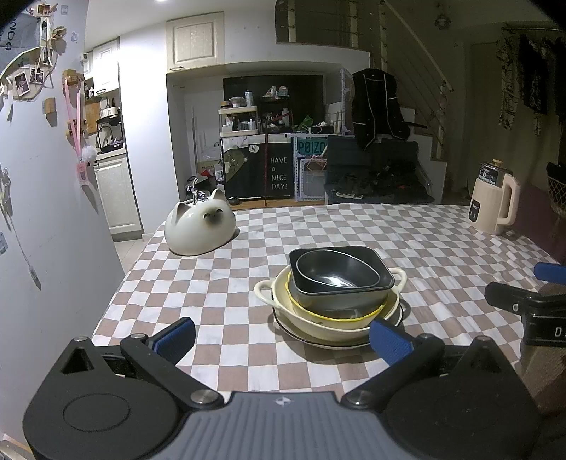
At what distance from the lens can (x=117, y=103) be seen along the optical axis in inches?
69.07

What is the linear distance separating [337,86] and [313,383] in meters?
2.301

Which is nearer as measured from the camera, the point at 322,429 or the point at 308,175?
the point at 322,429

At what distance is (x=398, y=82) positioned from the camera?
174.5 centimetres

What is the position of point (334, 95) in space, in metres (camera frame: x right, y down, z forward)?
(0.456, -1.425, 1.975)

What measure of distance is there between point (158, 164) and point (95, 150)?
1146 mm

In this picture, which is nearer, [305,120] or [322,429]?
[322,429]

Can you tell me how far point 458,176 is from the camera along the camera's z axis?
7.866 feet

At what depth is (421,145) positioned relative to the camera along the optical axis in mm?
2034

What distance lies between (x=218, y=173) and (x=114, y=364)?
238.6cm

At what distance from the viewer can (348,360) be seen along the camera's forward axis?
31.6 cm

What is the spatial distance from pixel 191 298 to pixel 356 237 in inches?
15.37

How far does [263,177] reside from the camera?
218.3 cm

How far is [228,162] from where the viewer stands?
2106mm

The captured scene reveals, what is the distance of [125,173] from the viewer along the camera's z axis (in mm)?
1931

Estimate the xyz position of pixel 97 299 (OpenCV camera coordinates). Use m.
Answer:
(-0.806, 0.181, 0.931)

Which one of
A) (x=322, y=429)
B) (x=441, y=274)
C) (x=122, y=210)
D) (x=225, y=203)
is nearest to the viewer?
(x=322, y=429)

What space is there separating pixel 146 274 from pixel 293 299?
33.5 centimetres

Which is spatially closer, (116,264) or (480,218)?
(480,218)

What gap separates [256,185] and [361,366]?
2.080 metres

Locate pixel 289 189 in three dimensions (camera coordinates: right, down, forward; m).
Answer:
(0.057, -0.591, 2.249)

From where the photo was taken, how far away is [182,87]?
1.932m

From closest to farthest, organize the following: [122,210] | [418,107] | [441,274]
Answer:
[441,274] < [418,107] < [122,210]
